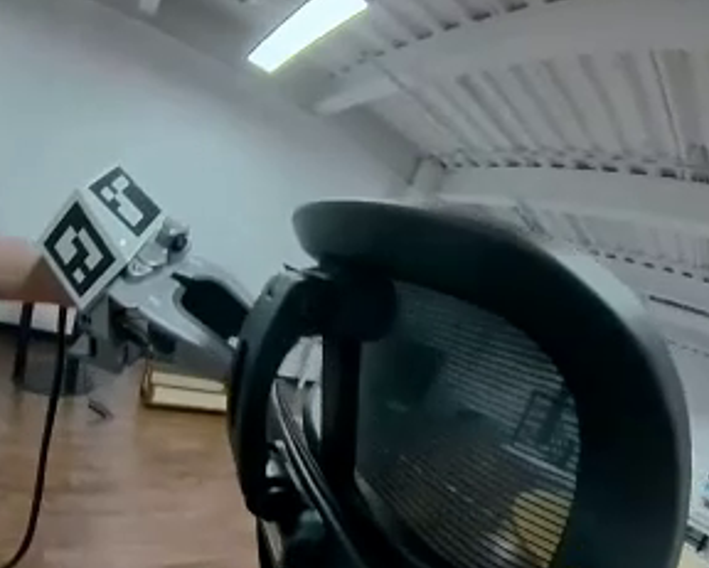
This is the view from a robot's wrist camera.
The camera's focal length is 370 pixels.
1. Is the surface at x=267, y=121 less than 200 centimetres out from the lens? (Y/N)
N.
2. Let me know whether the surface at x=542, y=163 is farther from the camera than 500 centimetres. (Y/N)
N.
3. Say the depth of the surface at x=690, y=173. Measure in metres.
Approximately 2.074 metres.
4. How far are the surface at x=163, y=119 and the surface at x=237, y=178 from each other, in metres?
Approximately 0.814 metres.
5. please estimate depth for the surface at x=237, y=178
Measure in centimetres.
Approximately 355.9 centimetres.
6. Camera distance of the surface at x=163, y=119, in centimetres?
Approximately 316.2 centimetres.
